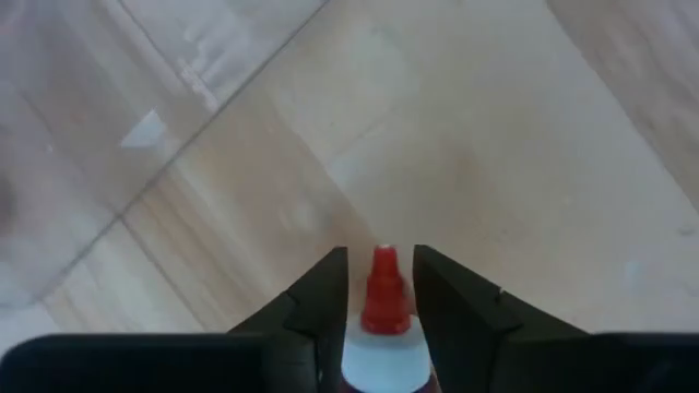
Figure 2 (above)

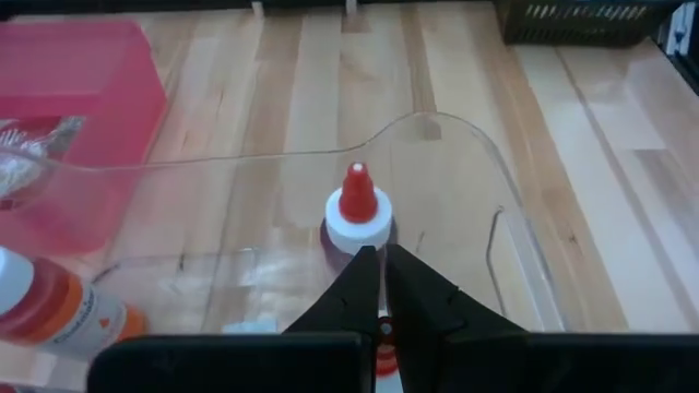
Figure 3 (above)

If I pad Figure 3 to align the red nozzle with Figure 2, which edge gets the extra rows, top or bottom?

Top

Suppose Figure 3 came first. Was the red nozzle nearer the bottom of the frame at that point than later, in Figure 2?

No

